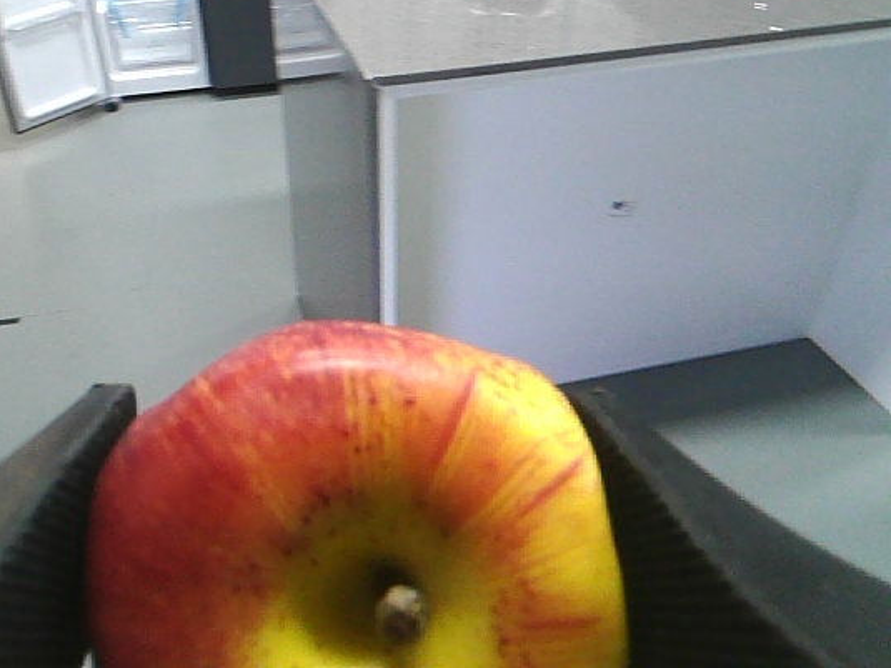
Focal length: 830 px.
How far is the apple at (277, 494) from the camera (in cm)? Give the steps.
Physical span ≈ 6.3 cm
Edges: (95, 494), (603, 494)
Span in the image = 603 - 95 = 508 px
Distance from the camera = focal length × physical span / span in the image = 830 × 6.3 / 508 = 10.3 cm
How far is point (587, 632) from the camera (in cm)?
9.3
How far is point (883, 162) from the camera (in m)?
1.649
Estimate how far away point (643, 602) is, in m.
0.092
